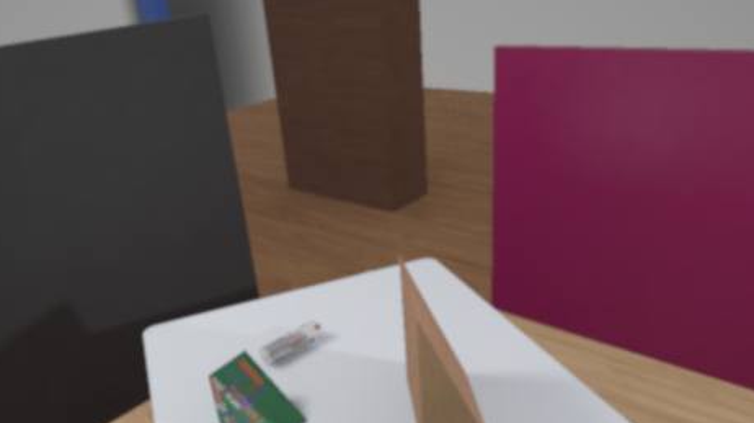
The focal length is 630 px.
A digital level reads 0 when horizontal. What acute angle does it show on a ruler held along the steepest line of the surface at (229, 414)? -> Approximately 89 deg.
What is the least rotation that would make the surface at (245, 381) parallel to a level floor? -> Approximately 39 deg.
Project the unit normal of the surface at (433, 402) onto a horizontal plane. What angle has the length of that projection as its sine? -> Approximately 90 deg.
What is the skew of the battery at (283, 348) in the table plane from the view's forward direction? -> Approximately 47 deg.
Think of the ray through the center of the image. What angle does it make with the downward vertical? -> Approximately 69 deg.
